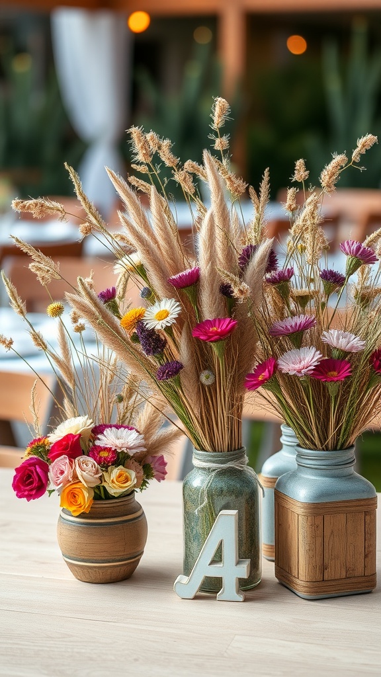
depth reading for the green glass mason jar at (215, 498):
1.80 metres
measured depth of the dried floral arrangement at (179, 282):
1.73 metres
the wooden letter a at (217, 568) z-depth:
1.80 metres
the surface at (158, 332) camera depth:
1.78 metres
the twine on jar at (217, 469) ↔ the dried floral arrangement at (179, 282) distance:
0.25 metres
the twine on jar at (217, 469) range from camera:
1.80 metres
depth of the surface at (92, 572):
1.87 metres
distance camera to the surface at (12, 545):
2.06 metres
